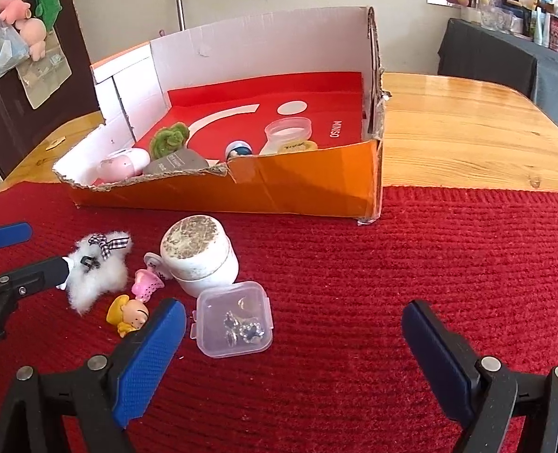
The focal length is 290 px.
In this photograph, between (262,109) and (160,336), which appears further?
(262,109)

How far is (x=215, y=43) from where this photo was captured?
29.7cm

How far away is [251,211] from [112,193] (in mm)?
106

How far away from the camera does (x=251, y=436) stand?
0.096 m

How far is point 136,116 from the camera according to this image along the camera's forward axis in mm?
309

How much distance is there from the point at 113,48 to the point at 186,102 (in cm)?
138.2

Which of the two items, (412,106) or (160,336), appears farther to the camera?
(412,106)

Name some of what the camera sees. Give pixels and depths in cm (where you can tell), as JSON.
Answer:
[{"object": "clear small box", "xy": [233, 319]}, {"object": "orange cardboard box", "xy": [294, 199], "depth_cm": 16.3}, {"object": "red knitted mat", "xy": [435, 274], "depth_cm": 13.5}, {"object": "white fluffy bunny clip", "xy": [98, 272], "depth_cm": 16.1}, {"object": "wooden table", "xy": [460, 118], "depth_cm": 26.0}, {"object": "round white jar", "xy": [199, 258], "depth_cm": 13.1}]

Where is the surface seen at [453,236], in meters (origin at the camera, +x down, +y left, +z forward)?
(0.006, -0.101, 0.147)

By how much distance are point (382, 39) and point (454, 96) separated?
945 mm

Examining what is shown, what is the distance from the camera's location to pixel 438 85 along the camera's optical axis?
33.5 centimetres

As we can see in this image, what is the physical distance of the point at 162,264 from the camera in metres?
0.151

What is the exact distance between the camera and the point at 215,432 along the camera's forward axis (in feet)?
0.322

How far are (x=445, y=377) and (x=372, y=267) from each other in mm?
83

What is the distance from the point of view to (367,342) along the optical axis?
11.8cm

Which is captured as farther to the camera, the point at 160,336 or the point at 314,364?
the point at 314,364

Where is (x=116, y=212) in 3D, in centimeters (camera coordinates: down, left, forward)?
(-1.1, 13.8, 21.9)

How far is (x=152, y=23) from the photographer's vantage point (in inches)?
41.85
